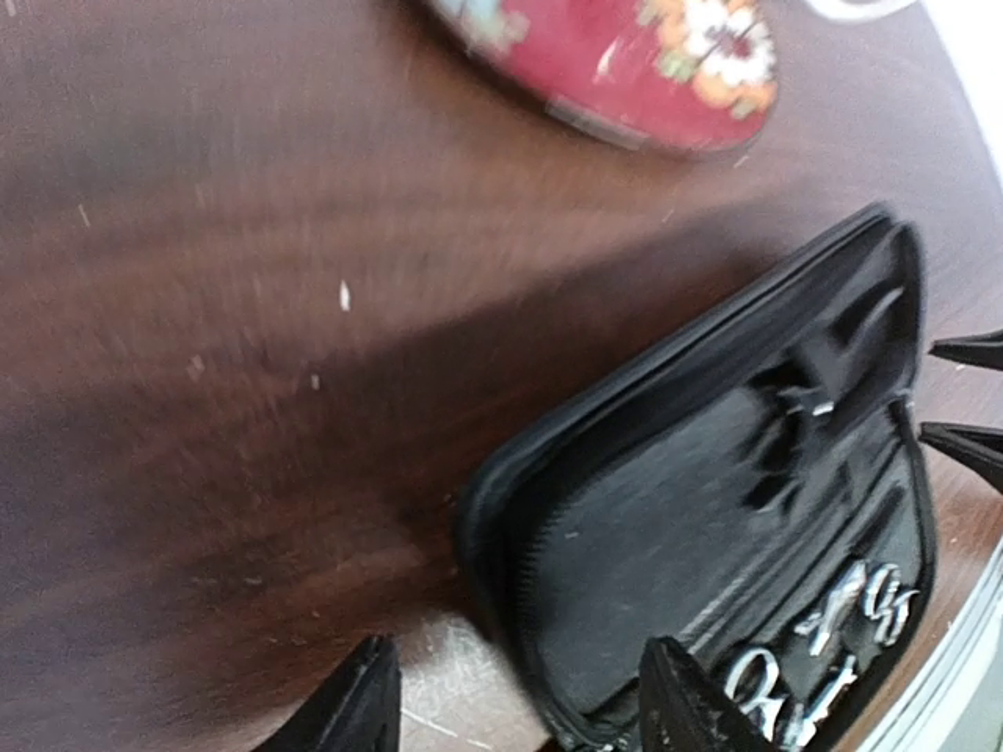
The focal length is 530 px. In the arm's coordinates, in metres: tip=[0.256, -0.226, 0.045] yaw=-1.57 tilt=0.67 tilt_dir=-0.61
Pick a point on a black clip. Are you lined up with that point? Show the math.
Black clip: at (969, 445)
Spot straight below the gripper: (460, 612)
Offset right in the image ≈ 0.225 m
Offset up in the image ≈ 0.038 m
Image right, in the arm's axes = (cos(yaw), sin(yaw)) = (cos(-1.57), sin(-1.57)) = (0.001, -1.000)
Image up, in the arm's axes = (-sin(yaw), cos(yaw)) = (1.000, 0.001)
Move = offset right * image right + offset up * image up = 0.225 * (0.001, -1.000) + 0.038 * (1.000, 0.001) = (0.038, -0.225) m
Goal = tip + move = (0.256, -0.226) + (0.038, -0.225) = (0.294, -0.451) m
Length of the move = sqrt(0.038^2 + (-0.225)^2) = 0.228 m
Lined up (within 0.02 m)? 0.228 >= 0.02, so no
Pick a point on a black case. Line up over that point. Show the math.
Black case: at (698, 502)
Spot straight below the gripper: (460, 612)
Offset right in the image ≈ 0.059 m
Offset up in the image ≈ 0.028 m
Image right, in the arm's axes = (cos(yaw), sin(yaw)) = (cos(-1.57), sin(-1.57)) = (0.001, -1.000)
Image up, in the arm's axes = (-sin(yaw), cos(yaw)) = (1.000, 0.001)
Move = offset right * image right + offset up * image up = 0.059 * (0.001, -1.000) + 0.028 * (1.000, 0.001) = (0.028, -0.059) m
Goal = tip + move = (0.256, -0.226) + (0.028, -0.059) = (0.284, -0.285) m
Length of the move = sqrt(0.028^2 + (-0.059)^2) = 0.065 m
Lined up before moving (within 0.02 m)? 0.065 >= 0.02, so no
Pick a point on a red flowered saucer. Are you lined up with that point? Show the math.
Red flowered saucer: at (677, 74)
Spot straight below the gripper: (460, 612)
Offset right in the image ≈ 0.073 m
Offset up in the image ≈ 0.176 m
Image right, in the arm's axes = (cos(yaw), sin(yaw)) = (cos(-1.57), sin(-1.57)) = (0.001, -1.000)
Image up, in the arm's axes = (-sin(yaw), cos(yaw)) = (1.000, 0.001)
Move = offset right * image right + offset up * image up = 0.073 * (0.001, -1.000) + 0.176 * (1.000, 0.001) = (0.176, -0.073) m
Goal = tip + move = (0.256, -0.226) + (0.176, -0.073) = (0.432, -0.299) m
Length of the move = sqrt(0.176^2 + (-0.073)^2) = 0.191 m
Lined up (within 0.02 m)? 0.191 >= 0.02, so no
